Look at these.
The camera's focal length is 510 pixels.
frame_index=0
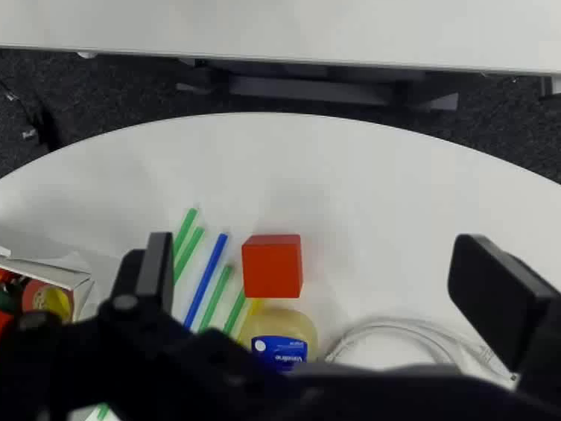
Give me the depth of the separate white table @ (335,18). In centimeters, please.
47.4
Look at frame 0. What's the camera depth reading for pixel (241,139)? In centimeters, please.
49.7
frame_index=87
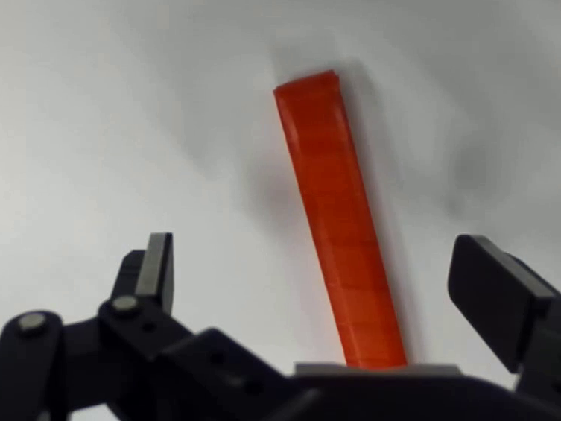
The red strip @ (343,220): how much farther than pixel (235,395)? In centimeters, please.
9.2
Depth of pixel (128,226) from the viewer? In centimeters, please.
19.1
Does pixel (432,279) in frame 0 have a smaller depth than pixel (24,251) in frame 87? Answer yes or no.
no
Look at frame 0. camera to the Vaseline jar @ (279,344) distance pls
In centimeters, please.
47.7
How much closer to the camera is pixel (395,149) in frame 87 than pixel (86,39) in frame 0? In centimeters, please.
32.0
